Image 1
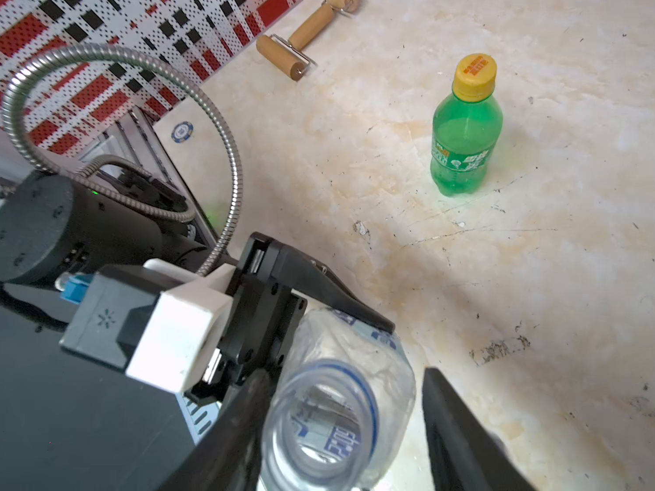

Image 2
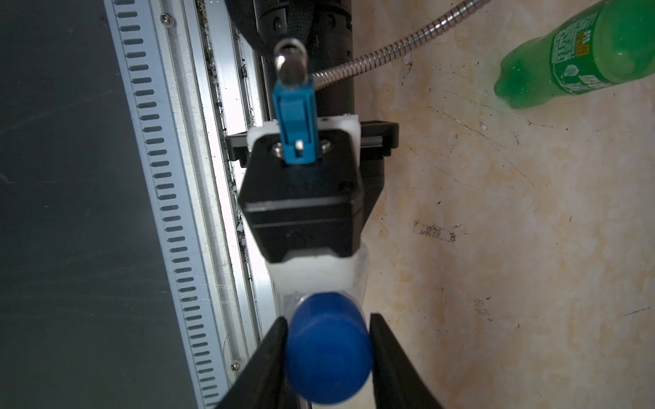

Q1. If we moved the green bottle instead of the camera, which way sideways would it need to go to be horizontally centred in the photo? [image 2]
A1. left

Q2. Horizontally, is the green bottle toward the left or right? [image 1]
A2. right

